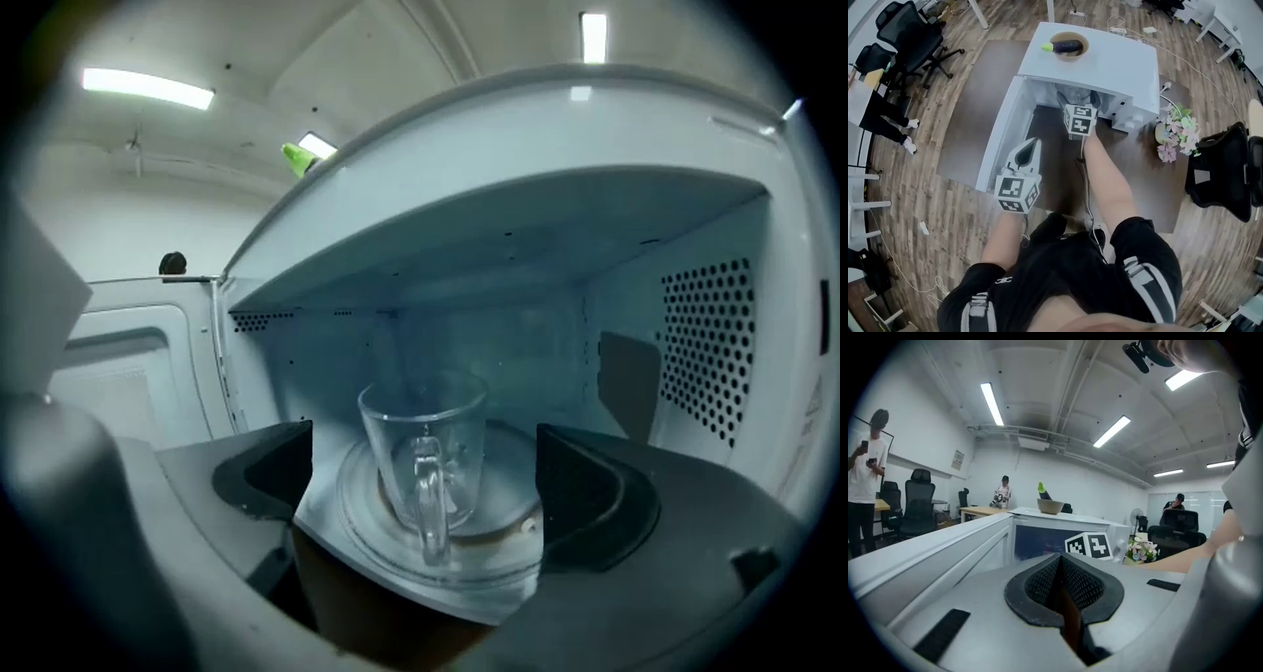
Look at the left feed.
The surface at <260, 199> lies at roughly 216 centimetres from the camera.
